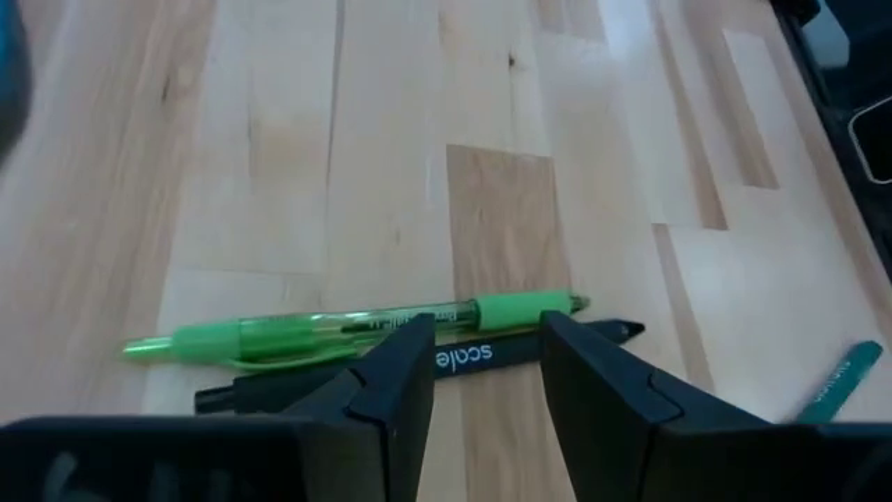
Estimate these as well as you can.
(1) Tell me: which way should the gripper move sideways to avoid the green pen at (349, 328), left or right?
Solution: Right.
(2) Is it true that the black pen at (459, 359) is more than 2 inches off the gripper's pointing axis?
Solution: No.
